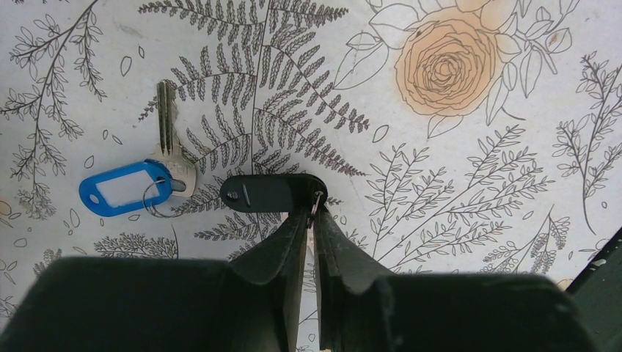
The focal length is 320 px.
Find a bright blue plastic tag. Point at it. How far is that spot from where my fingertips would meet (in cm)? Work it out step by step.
Where the fingertips would meet: at (307, 219), depth: about 14.9 cm
Bright blue plastic tag: at (113, 190), depth: about 15.2 cm
Ahead = object depth - fingertip depth = 15.2 - 14.9 = 0.3 cm
Right of the fingertips: about -9.4 cm
Down from the fingertips: about -1.3 cm
Total distance = sqrt(ahead^2 + right^2 + down^2) = sqrt(0.3^2 + (-9.4)^2 + (-1.3)^2) = 9.5 cm
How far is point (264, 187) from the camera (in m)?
0.14
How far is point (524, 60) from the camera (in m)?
0.12
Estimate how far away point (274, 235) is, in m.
0.10
